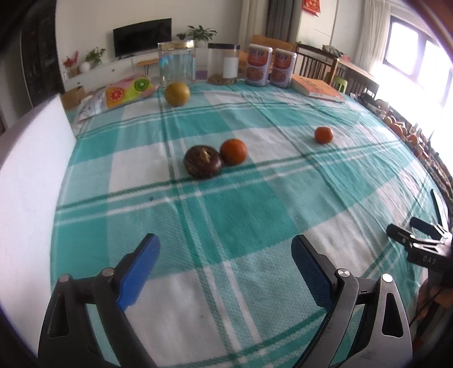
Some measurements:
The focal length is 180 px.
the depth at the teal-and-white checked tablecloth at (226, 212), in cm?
About 16 centimetres.
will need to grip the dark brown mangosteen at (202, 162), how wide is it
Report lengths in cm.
About 4 centimetres.
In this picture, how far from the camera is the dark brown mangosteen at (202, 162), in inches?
About 7 inches.
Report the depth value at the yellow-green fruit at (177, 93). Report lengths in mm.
About 274 millimetres.
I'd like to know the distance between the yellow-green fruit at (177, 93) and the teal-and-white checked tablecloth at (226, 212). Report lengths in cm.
About 24 centimetres.
